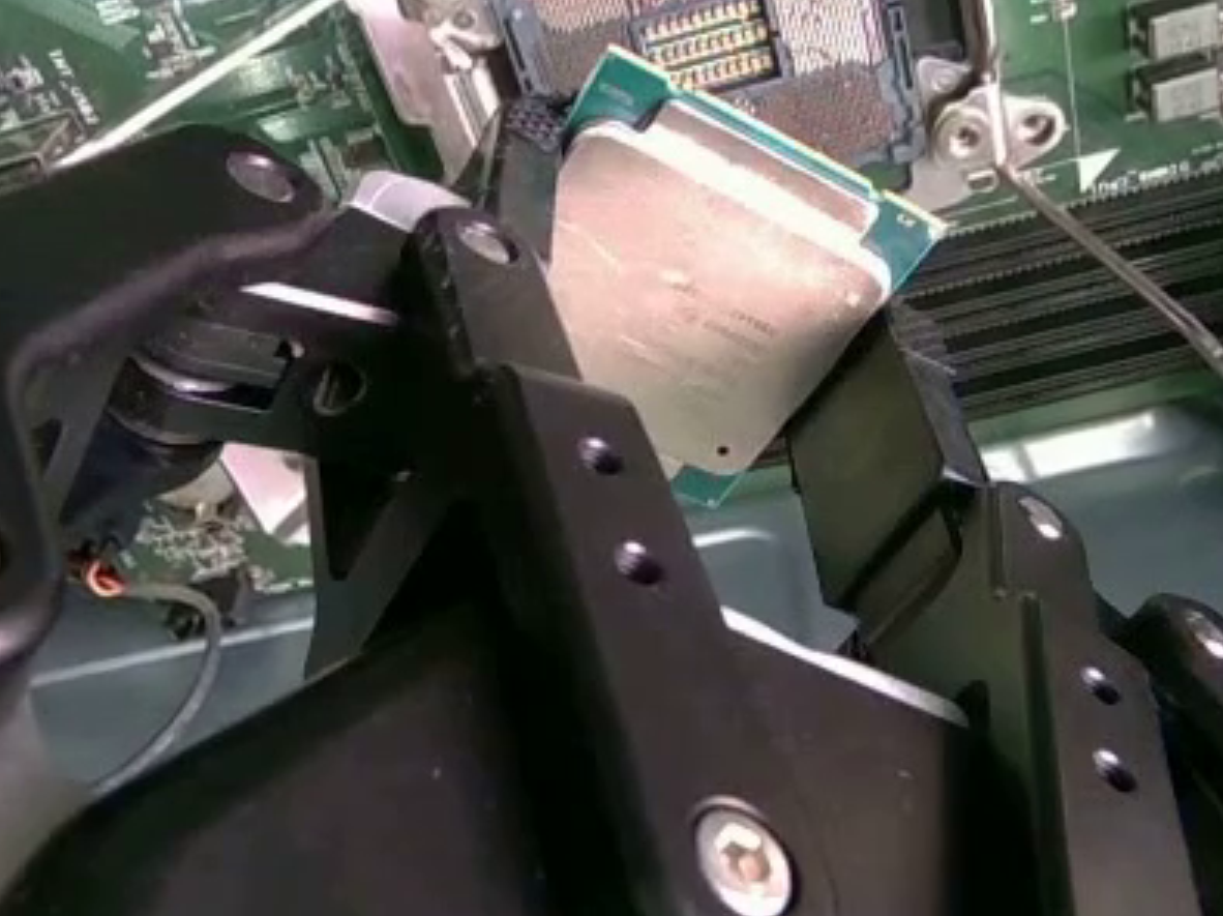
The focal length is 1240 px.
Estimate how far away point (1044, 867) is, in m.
0.076
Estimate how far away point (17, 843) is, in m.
0.062
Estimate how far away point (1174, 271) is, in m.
0.210
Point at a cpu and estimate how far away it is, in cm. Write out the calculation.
Location: (721, 290)
Endpoints: (558, 145), (826, 371)
Span in pixels = √((826 - 558)² + (371 - 145)²) = 351 px
Real span ≈ 4.3 cm
Distance from the camera = focal length · real span / span in pixels = 1240 · 4.3 / 351 = 15.2 cm
